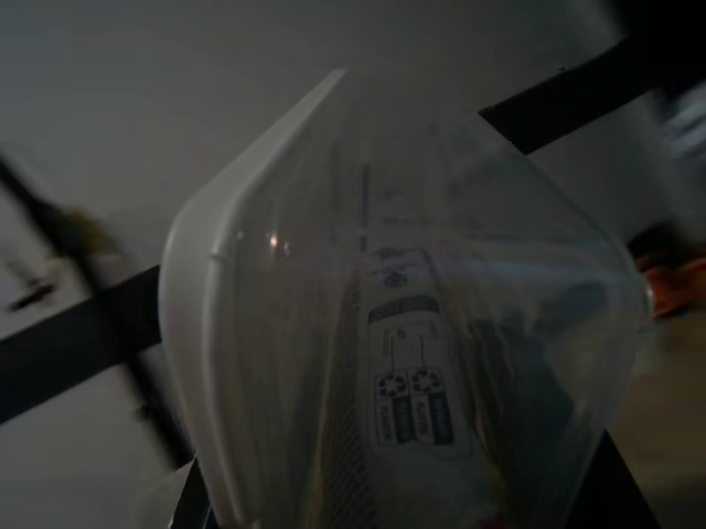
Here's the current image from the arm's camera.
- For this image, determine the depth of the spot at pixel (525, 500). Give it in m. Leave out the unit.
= 0.10
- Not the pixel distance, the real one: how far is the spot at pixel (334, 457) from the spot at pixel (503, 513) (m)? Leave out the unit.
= 0.04
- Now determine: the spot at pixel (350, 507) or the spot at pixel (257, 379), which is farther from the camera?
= spot at pixel (257, 379)
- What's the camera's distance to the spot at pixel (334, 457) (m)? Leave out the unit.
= 0.11
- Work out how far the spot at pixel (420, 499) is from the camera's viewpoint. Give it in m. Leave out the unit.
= 0.10
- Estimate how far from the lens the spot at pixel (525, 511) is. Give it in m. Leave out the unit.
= 0.10
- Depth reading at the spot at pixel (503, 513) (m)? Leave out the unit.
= 0.10
